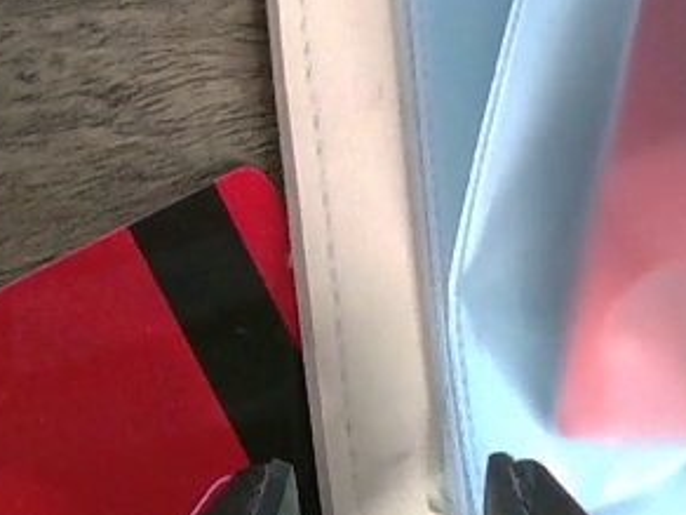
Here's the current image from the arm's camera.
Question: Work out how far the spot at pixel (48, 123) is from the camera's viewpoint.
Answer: around 0.099m

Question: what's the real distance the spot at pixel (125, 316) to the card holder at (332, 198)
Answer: around 0.026m

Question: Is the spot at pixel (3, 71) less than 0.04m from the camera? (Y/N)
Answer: N

